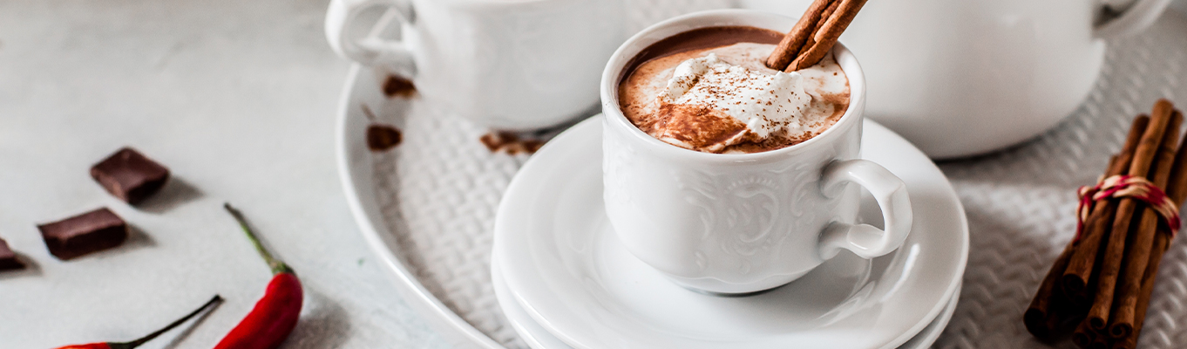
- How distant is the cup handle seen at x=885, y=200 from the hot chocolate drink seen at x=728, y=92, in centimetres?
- Approximately 5.8 cm.
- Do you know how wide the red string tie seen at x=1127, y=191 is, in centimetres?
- Approximately 3.6 cm.
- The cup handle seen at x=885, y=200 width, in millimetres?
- Approximately 26 mm.
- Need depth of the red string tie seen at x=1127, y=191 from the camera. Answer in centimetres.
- Approximately 41.9 cm.
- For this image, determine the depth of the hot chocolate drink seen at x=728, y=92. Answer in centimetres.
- Approximately 35.6 cm.
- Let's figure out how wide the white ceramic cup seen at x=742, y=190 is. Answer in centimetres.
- Approximately 8.6 cm.
